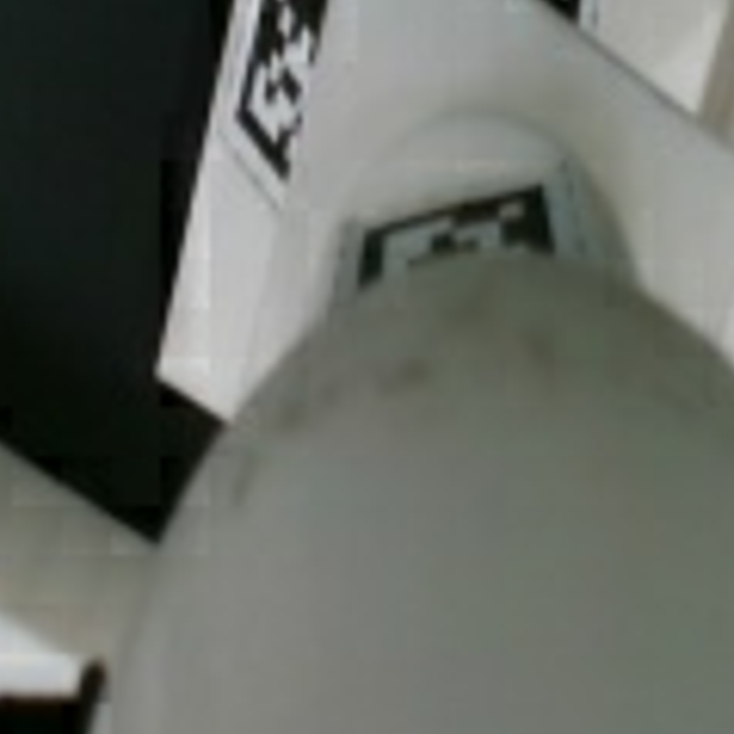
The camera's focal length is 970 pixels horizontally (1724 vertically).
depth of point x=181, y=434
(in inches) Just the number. 7.8
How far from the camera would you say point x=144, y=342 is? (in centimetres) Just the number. 19.5
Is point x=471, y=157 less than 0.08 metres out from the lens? Nope.
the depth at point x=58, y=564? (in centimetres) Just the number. 18.1
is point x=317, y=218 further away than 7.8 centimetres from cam Yep.
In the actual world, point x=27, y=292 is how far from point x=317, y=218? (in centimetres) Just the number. 9.4
